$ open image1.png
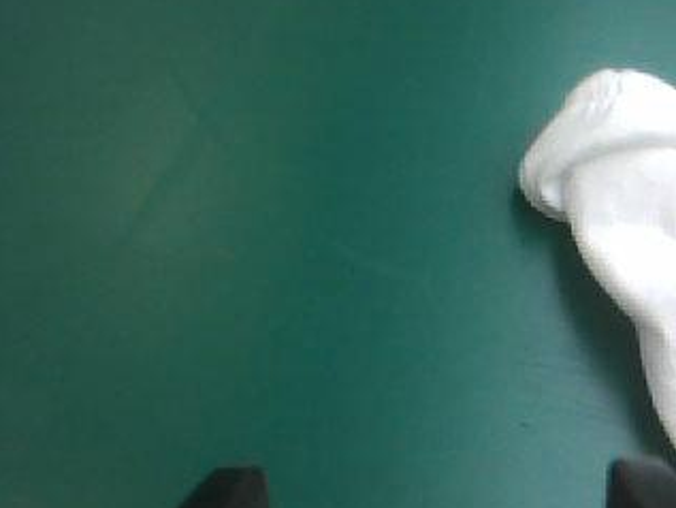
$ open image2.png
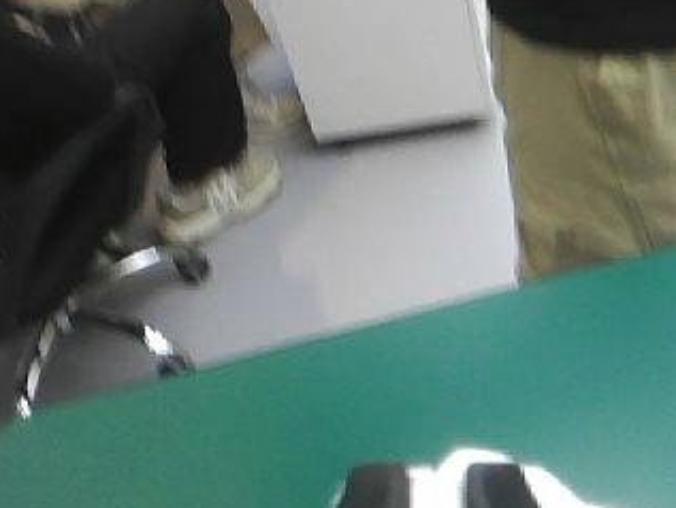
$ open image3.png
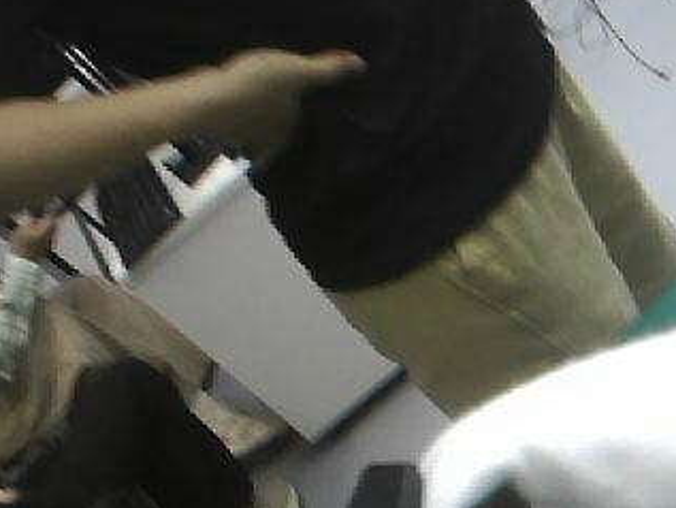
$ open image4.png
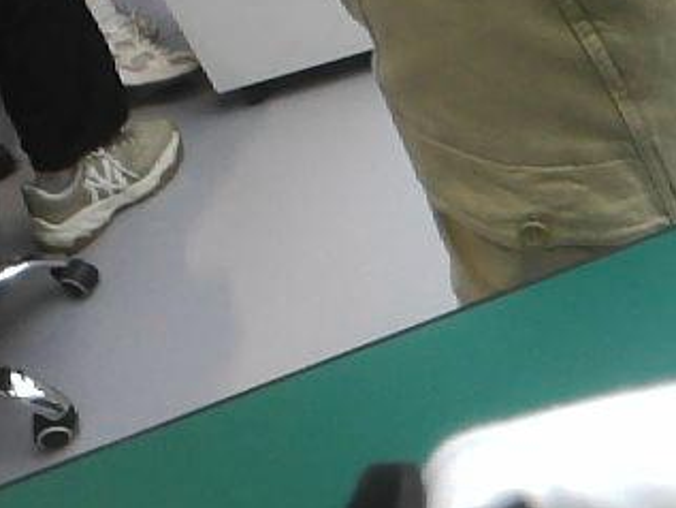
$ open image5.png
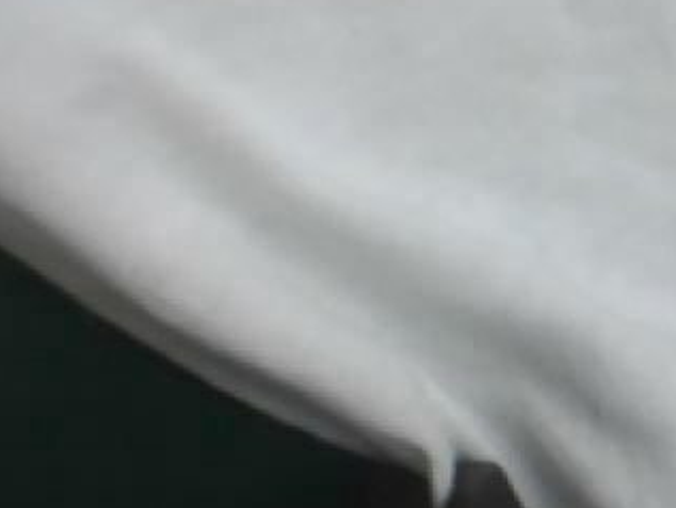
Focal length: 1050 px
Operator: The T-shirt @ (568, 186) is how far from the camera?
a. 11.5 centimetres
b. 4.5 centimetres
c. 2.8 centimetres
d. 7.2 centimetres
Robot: a.
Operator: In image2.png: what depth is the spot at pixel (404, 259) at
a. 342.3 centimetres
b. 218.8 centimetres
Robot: b.
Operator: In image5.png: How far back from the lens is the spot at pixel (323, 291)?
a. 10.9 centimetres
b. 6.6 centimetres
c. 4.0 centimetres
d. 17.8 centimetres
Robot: a.
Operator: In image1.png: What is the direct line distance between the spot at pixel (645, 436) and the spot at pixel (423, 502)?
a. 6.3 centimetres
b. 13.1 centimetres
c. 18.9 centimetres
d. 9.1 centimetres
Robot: a.
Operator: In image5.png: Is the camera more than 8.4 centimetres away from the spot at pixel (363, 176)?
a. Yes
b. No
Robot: a.
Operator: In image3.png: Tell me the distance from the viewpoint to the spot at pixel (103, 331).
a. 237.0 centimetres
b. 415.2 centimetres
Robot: a.
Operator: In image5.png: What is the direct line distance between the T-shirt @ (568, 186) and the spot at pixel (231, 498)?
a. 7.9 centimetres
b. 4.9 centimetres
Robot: b.
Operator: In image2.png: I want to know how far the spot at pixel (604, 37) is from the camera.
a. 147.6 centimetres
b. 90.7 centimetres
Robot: b.
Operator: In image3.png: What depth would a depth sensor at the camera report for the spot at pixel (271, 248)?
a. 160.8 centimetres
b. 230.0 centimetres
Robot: b.
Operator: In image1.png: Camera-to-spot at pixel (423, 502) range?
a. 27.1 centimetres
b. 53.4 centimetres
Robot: a.
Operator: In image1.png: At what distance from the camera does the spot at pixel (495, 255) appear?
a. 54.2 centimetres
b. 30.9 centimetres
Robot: b.
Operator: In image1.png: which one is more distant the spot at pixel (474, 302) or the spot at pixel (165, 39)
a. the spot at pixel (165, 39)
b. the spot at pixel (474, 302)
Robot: a.
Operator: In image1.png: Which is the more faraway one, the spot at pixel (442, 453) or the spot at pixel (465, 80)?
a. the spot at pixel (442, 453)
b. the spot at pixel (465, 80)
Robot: b.
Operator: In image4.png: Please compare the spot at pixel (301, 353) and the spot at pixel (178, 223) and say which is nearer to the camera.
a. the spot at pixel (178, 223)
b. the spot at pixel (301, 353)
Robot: b.
